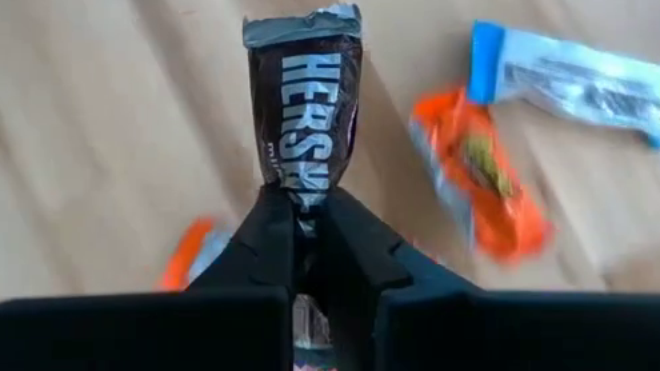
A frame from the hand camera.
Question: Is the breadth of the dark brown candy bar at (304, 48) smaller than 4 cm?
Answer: yes

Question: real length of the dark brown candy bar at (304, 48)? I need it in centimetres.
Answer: about 4.1 cm

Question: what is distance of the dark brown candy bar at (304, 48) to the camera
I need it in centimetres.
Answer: about 9.7 cm

